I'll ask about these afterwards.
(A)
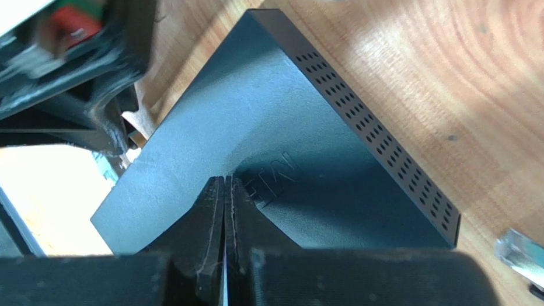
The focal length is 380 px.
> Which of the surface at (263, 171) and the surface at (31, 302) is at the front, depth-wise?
The surface at (31, 302) is closer.
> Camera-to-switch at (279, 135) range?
Estimated at 5.1 inches.
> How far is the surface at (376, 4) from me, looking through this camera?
About 4.8 inches from the camera.
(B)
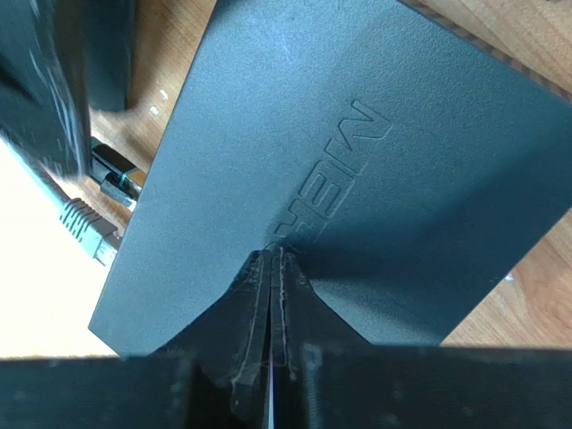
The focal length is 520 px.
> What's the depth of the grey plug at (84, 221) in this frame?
Looks like 7.8 inches.
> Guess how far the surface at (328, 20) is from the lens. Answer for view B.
About 4.8 inches.
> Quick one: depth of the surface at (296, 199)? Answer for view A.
The surface at (296, 199) sits about 5.2 inches away.
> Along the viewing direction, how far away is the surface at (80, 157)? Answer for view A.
Roughly 8.9 inches.
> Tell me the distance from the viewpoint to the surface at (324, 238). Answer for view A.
Depth: 5.2 inches.
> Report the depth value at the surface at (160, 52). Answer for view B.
Looks like 6.8 inches.
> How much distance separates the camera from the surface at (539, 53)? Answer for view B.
Maybe 5.1 inches.
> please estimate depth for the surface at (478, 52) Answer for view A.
Looks like 4.5 inches.
